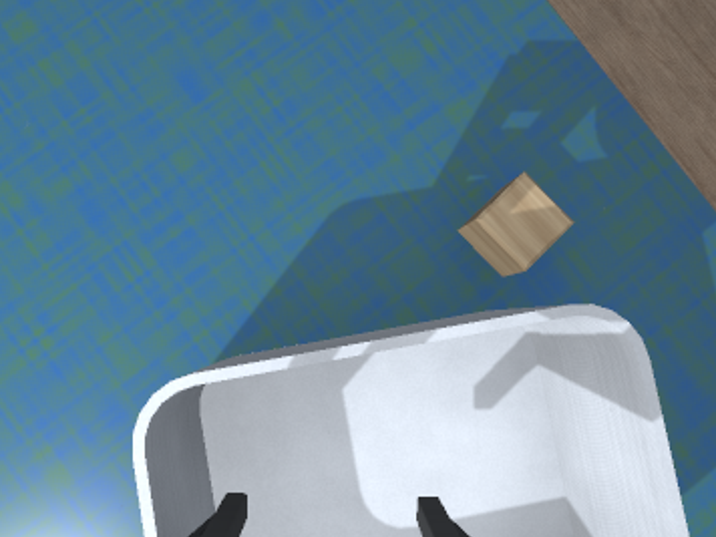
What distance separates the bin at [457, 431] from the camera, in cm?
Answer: The bin at [457, 431] has a depth from the camera of 19.1 centimetres.
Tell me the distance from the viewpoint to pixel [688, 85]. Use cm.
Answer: From the viewpoint of this photo, pixel [688, 85] is 93.4 centimetres away.
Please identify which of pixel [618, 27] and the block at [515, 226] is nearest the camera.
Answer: Between pixel [618, 27] and the block at [515, 226], the one closer to the camera is the block at [515, 226].
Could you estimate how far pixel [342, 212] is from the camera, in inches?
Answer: Relative to the camera, pixel [342, 212] sits at a depth of 7.8 inches.
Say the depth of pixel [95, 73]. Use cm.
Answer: Pixel [95, 73] appears at a camera distance of 19.6 centimetres.
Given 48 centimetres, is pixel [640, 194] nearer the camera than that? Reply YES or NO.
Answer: YES.
